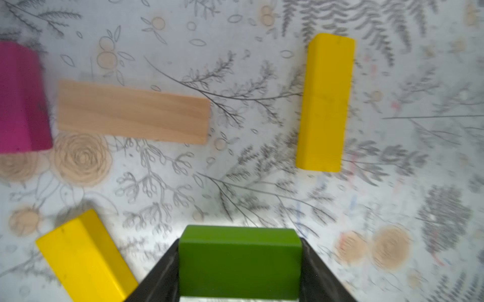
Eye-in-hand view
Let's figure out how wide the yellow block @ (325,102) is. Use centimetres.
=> 3.2 centimetres
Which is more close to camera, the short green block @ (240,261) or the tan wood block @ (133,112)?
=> the short green block
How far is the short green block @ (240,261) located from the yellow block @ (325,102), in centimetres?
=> 10.9 centimetres
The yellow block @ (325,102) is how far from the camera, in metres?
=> 0.121 metres
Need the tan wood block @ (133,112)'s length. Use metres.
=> 0.091 metres
